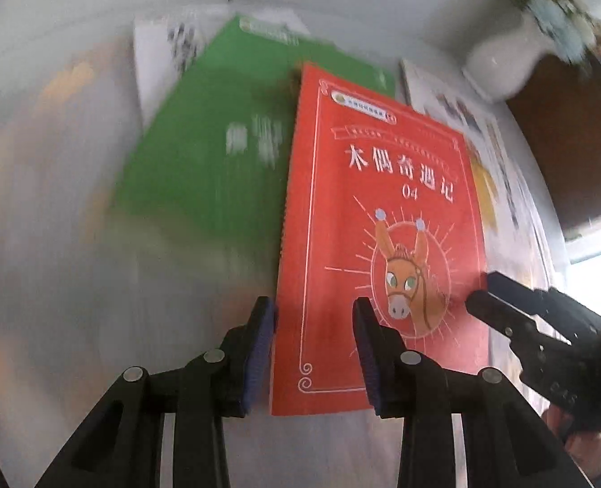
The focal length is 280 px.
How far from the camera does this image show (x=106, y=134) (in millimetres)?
130

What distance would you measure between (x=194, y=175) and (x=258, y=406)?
0.126m

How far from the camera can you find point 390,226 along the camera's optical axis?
0.535 ft

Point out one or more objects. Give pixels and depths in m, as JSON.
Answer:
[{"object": "green book", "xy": [208, 150], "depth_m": 0.147}]

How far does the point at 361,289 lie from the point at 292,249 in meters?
0.044

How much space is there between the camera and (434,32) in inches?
11.81

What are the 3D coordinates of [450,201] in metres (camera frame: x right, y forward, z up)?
(0.115, 0.187, 0.032)

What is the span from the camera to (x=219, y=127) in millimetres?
153

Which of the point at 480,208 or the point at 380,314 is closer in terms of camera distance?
the point at 380,314

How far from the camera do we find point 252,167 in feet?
0.500

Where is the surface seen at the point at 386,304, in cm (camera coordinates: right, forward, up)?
(4.8, 14.8, -3.5)

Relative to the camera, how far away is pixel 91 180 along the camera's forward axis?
121 mm

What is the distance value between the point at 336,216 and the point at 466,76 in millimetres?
379

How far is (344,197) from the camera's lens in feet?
0.520

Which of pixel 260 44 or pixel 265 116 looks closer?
pixel 265 116

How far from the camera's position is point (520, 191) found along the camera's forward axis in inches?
10.22

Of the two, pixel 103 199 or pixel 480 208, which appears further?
pixel 480 208

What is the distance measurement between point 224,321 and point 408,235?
0.120 meters
